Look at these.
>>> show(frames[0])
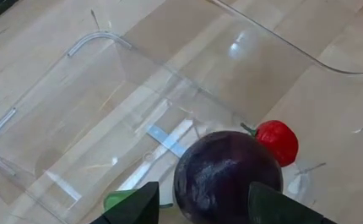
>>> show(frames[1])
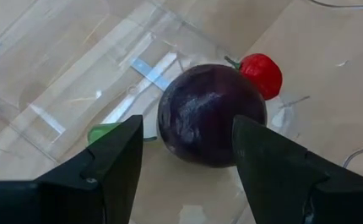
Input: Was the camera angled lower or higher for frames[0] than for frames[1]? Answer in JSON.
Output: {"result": "higher"}
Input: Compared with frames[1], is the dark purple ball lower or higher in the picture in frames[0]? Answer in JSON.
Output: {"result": "lower"}
